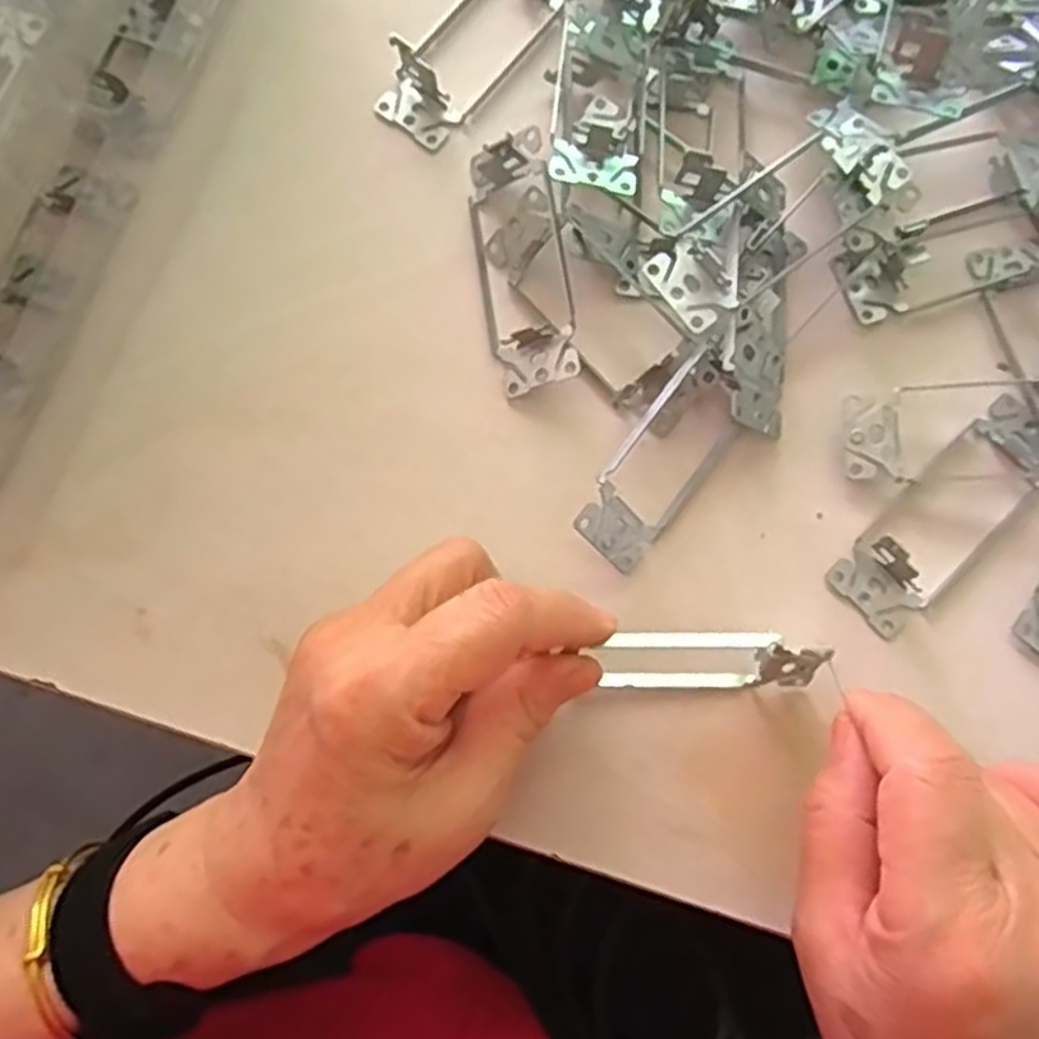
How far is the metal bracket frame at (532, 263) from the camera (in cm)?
32.8
